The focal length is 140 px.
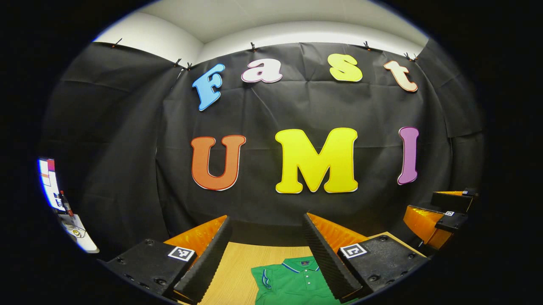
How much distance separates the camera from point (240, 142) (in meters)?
0.55

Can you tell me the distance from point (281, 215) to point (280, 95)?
57.7 cm

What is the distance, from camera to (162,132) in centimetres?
55.4

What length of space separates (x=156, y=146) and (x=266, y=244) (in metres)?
0.79

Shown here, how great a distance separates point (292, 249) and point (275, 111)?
2.311 ft

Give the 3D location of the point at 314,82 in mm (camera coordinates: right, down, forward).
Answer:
(201, -376, 524)

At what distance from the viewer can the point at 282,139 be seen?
1.707ft

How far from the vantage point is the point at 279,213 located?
1.613 feet

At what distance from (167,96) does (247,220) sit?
883mm

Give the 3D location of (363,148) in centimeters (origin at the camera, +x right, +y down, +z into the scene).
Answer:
(37.6, -2.3, 45.6)

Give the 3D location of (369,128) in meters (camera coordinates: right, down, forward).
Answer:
(0.420, -0.122, 0.455)

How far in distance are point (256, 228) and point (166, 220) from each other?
21.90 inches

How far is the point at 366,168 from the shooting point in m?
0.45

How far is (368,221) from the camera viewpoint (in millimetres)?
447

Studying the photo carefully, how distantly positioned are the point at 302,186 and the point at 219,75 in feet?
2.45

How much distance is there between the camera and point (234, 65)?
593 mm

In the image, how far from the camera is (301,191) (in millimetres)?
489

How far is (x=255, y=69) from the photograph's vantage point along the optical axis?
1.883 feet
